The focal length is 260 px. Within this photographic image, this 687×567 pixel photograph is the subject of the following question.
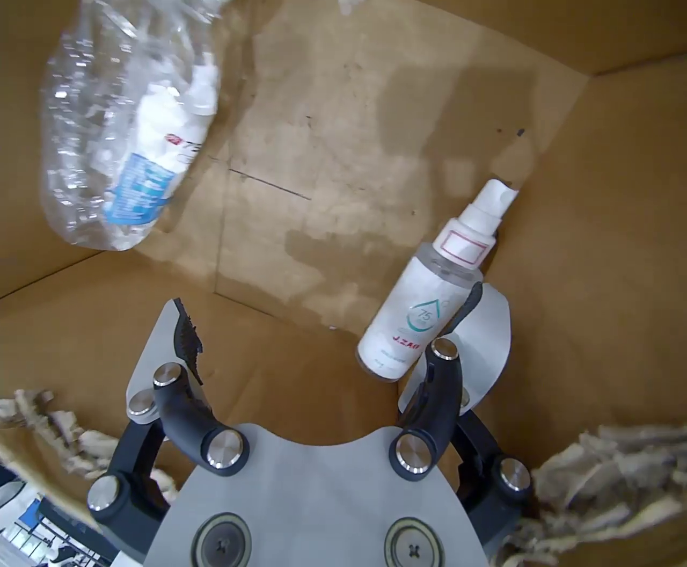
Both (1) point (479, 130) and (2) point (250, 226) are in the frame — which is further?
(2) point (250, 226)

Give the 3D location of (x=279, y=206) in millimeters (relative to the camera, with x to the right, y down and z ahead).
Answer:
(-36, -52, 188)

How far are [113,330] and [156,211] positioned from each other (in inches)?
3.51

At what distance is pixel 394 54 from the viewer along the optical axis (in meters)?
0.130

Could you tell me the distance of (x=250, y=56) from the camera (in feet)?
0.477

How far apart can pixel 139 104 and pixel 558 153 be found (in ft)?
0.728

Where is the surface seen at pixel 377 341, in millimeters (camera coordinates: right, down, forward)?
(32, 42, 176)

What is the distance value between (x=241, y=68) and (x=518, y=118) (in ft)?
0.528

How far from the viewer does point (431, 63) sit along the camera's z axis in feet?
0.420

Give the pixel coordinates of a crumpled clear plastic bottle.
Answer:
(124, 140)

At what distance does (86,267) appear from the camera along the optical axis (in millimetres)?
216

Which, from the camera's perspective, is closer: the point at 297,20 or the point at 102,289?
the point at 297,20

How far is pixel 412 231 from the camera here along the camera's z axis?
174mm

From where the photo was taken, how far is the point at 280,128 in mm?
163

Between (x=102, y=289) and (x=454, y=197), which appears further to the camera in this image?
(x=102, y=289)

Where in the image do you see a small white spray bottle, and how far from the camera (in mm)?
(423, 312), 153 mm

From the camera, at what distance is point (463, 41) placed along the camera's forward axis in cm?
12.0

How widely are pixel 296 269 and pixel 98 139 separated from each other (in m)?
0.144

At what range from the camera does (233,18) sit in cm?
13.5
